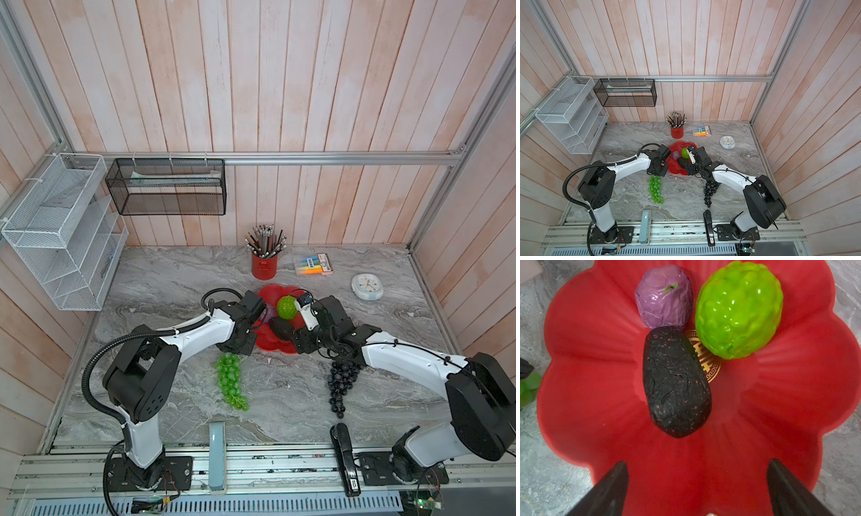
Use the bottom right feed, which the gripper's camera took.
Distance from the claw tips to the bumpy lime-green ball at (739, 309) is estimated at 9.9 cm.
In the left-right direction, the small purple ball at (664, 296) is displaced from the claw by 2.3 cm to the left.
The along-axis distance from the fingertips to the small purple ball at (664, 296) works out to 9.7 cm.
